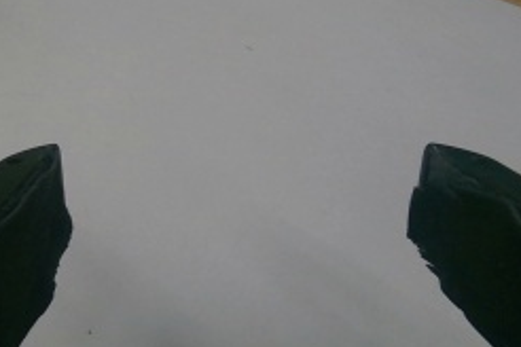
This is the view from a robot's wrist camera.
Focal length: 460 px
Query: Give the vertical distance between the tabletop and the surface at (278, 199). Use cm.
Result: 0.0 cm.
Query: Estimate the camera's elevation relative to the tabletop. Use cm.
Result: 13.7 cm.
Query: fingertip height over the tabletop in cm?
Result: 5.8 cm.
